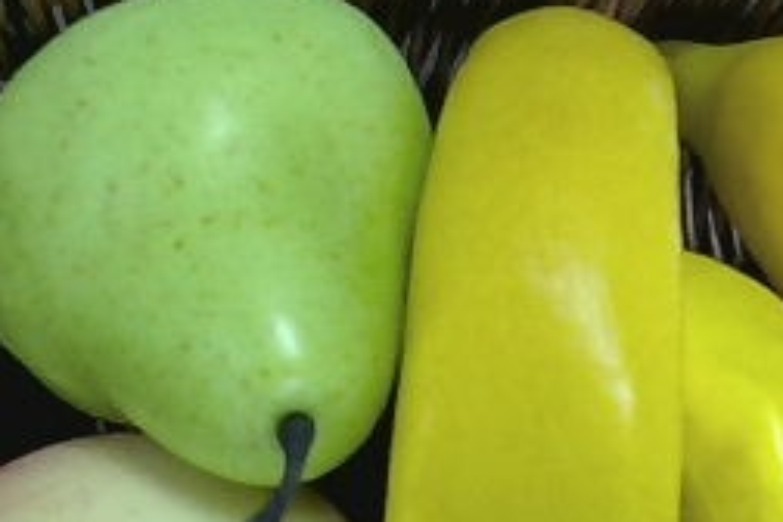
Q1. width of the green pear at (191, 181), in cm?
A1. approximately 6.8 cm

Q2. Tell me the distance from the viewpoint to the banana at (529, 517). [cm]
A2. approximately 17.9 cm

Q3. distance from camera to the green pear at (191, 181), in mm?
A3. approximately 191 mm

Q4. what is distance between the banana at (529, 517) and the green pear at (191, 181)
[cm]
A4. approximately 6.2 cm

